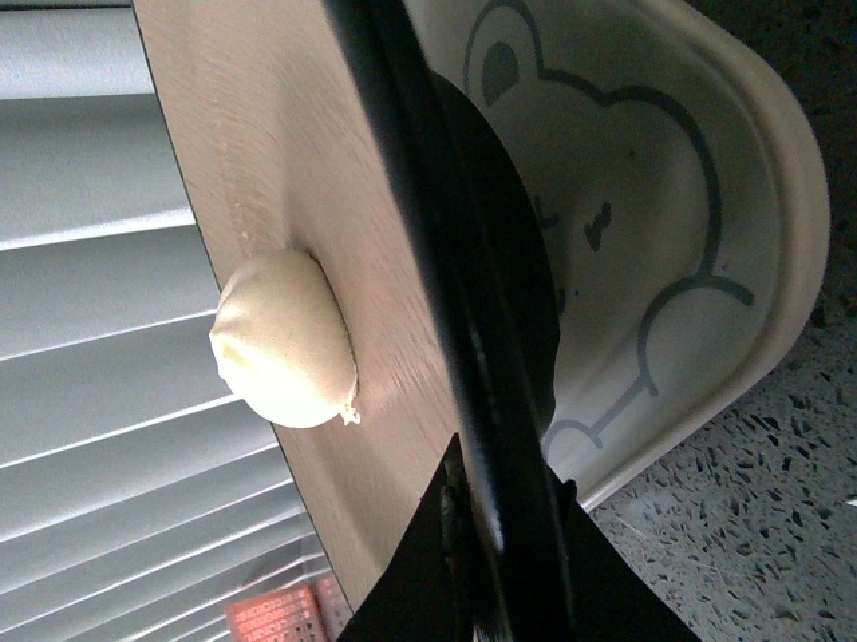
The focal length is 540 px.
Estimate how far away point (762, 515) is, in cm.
9.1
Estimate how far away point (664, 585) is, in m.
0.117
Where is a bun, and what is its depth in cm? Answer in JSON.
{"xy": [284, 340], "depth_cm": 16.4}
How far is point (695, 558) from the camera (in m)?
0.107
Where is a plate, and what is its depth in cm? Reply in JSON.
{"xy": [630, 201], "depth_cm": 9.7}
